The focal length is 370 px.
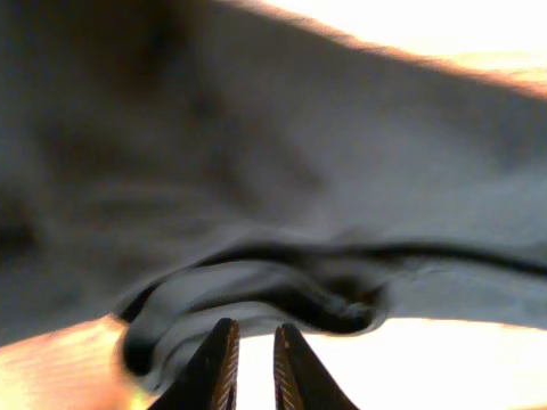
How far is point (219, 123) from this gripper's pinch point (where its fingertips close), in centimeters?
9.3

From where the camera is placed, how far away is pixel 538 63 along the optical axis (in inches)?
6.19

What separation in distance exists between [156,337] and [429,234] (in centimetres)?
16.5

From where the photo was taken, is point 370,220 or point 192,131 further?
point 370,220

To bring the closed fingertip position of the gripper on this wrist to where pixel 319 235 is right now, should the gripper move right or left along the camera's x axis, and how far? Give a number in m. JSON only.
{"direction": "right", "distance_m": 0.028}

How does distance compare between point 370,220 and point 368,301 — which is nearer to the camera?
point 370,220

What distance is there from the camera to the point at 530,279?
0.243m

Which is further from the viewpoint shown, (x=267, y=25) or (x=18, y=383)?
(x=18, y=383)

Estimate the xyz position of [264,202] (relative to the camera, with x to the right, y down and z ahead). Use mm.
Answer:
(-4, -1, 174)

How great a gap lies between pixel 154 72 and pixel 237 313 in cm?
13.4

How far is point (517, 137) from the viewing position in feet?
0.581

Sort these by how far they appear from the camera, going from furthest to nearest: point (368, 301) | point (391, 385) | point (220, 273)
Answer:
point (391, 385) → point (368, 301) → point (220, 273)

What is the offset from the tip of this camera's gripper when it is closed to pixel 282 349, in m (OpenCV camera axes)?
(0.006, -0.004, -0.018)

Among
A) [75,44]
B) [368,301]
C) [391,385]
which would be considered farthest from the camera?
[391,385]

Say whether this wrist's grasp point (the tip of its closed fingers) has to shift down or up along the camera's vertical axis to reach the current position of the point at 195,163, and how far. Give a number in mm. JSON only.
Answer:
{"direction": "up", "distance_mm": 53}

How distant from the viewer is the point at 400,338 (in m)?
0.281

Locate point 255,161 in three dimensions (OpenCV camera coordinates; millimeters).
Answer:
(-8, -20, 166)

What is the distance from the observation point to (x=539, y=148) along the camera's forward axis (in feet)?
0.596

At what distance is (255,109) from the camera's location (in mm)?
154

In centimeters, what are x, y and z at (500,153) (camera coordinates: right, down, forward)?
(10.9, -2.5, 18.1)

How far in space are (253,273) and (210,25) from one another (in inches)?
4.77

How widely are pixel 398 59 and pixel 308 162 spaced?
55 mm

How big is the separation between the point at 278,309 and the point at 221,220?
6.9 cm

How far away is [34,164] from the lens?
154mm

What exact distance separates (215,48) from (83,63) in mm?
49

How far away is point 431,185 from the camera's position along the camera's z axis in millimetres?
187

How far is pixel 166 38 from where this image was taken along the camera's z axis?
131mm
